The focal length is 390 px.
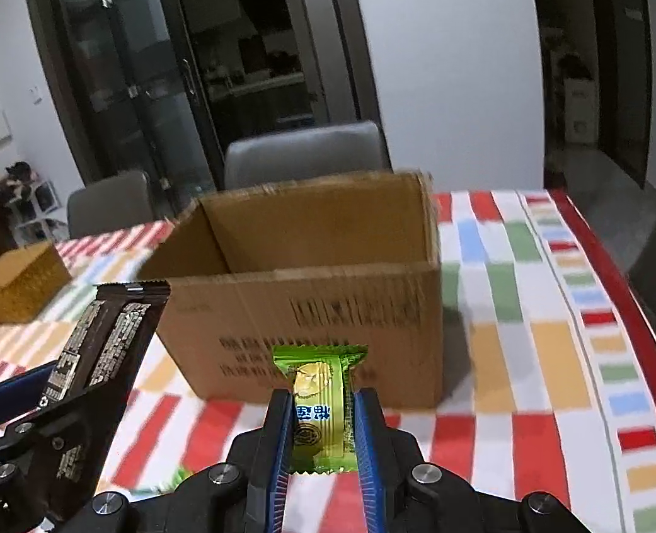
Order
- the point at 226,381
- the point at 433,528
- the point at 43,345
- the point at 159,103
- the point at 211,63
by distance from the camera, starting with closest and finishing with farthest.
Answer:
the point at 433,528 < the point at 226,381 < the point at 43,345 < the point at 159,103 < the point at 211,63

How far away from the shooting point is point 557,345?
1.077ft

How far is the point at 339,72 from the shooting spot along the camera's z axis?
1.41 m

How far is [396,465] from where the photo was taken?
0.255ft

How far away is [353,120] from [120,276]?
3.804 ft

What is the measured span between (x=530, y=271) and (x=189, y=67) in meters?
1.57

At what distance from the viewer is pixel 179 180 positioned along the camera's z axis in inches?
72.59

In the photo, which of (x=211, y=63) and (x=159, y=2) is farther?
(x=211, y=63)

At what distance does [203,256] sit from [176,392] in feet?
0.49

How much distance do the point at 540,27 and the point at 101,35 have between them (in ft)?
11.66

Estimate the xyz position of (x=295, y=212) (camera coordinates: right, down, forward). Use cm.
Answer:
(-3.2, -5.4, 38.2)

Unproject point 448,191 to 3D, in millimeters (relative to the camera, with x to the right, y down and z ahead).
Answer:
(466, -295, 1436)

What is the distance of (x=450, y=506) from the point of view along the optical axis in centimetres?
6.3

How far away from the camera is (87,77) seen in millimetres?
1565

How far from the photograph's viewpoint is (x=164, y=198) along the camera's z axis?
189.6cm

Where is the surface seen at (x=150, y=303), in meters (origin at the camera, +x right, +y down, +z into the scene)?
(-0.079, 0.016, 0.162)

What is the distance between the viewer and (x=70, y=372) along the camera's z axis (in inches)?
5.68

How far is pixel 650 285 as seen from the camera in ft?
1.94

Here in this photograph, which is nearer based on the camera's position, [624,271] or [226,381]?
[226,381]

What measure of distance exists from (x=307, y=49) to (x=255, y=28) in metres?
2.35

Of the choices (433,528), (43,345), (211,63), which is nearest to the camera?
(433,528)

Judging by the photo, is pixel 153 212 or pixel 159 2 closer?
pixel 153 212

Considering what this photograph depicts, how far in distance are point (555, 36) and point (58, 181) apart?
4.11 metres
